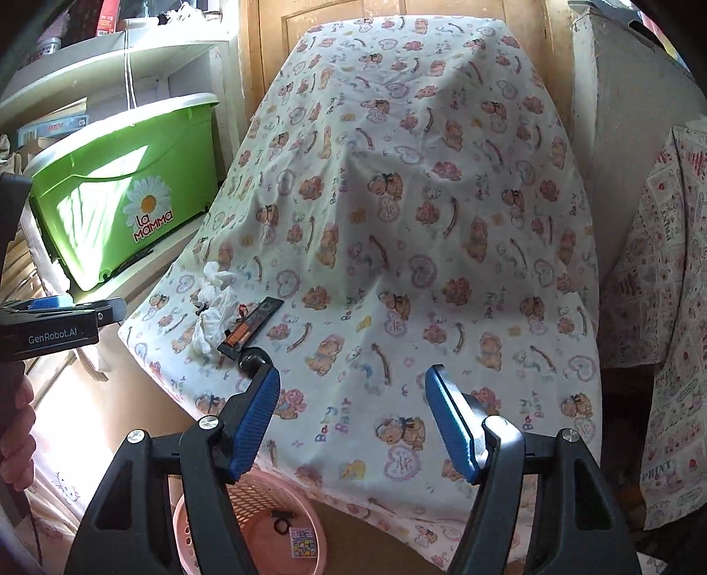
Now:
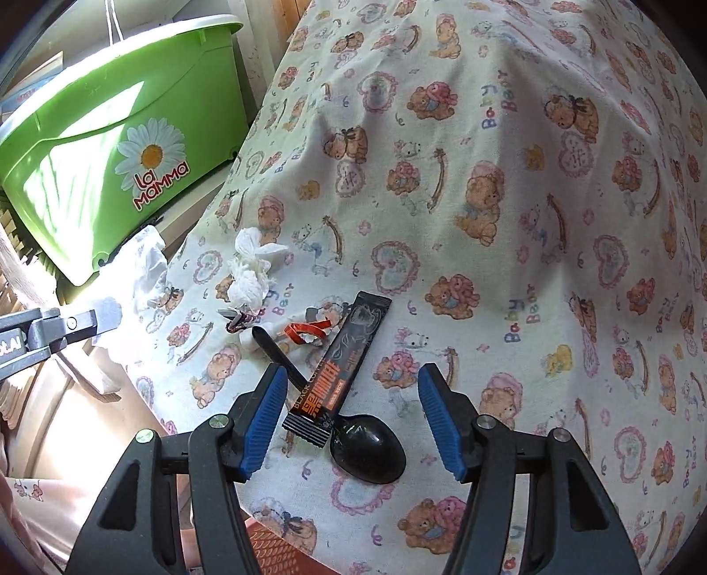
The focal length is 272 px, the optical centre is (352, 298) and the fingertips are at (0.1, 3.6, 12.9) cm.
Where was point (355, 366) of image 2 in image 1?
[256, 327]
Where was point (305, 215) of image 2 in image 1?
[244, 255]
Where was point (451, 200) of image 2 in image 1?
[314, 245]
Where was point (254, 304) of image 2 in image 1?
[212, 302]
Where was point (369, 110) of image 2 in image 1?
[280, 194]
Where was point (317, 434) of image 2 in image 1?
[232, 354]
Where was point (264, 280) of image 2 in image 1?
[219, 291]
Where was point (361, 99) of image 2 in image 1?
[277, 186]
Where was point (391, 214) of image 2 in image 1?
[287, 255]
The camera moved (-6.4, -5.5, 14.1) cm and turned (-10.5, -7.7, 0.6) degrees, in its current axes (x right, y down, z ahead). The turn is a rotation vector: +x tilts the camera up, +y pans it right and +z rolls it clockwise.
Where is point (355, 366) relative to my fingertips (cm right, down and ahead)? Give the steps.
Same point in image 1: (256, 327)
Lens distortion: small
Corrected for the turn = (256, 327) rotated by (10.5, 7.7, -0.6) degrees = (296, 278)
Disparity in y = 278 - 366 = -88 px
Pixels from centre = 278 - 298 = -20 px
Depth = (focal length * move down - pixels from centre * move ahead) / disparity = (272 * (-5.5) - (-20) * 14.1) / (-88) = (-1496 - (-282)) / (-88) = -1214 / (-88) = 13.8 cm
Right of the camera = (x - centre x) * depth / focal length = (355 - 352) * 13.8 / 272 = 0.2 cm
Down from the camera = (y - centre y) * depth / focal length = (366 - 298) * 13.8 / 272 = 3.5 cm
From the fingertips = (right, down, depth) - fingertips = (0.2, 3.5, 13.8) - (0.1, 3.6, 12.9) = (0.1, -0.1, 0.9) cm
Between the fingers? maybe
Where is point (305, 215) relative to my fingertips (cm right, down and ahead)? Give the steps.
Same point in image 1: (244, 255)
Lens distortion: too large to triangulate
Depth by eye ~ 20.7 cm
Right of the camera ~ -3.8 cm
Down from the camera ~ -6.6 cm
From the fingertips = (right, down, depth) - fingertips = (-3.8, -6.6, 20.7) - (0.1, 3.6, 12.9) = (-3.9, -10.2, 7.8) cm
Between the fingers? no
